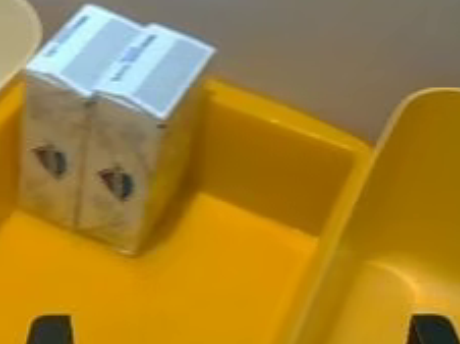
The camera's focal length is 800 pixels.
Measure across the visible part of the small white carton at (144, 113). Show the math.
Physical size ~ 11.2 cm
Opposite edges: (112, 244), (165, 29)
Size in the image = sqrt((165 - 112)**2 + (244 - 29)**2) = 221 px
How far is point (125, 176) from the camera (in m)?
0.379
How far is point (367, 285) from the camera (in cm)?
42.3
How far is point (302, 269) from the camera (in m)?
0.427
